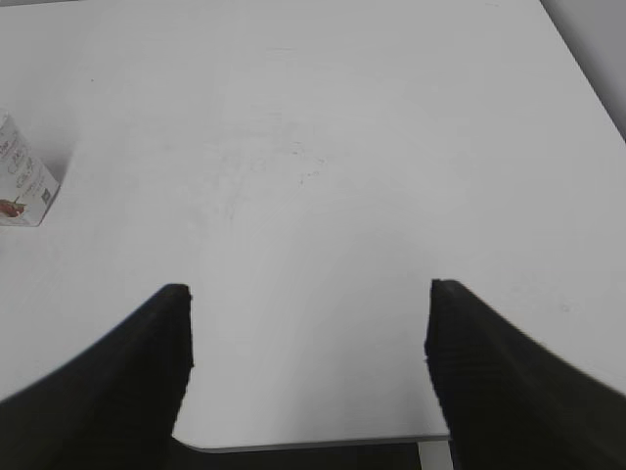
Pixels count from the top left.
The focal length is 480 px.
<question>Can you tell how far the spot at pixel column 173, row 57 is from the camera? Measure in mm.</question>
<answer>580 mm from the camera.</answer>
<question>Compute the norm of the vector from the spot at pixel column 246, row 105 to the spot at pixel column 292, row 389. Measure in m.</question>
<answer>approx 0.309 m</answer>
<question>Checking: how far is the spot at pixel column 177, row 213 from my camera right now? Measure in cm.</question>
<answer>43.5 cm, roughly.</answer>
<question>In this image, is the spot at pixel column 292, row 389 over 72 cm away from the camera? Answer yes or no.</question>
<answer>no</answer>
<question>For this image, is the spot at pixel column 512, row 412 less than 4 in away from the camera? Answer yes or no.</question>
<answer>yes</answer>
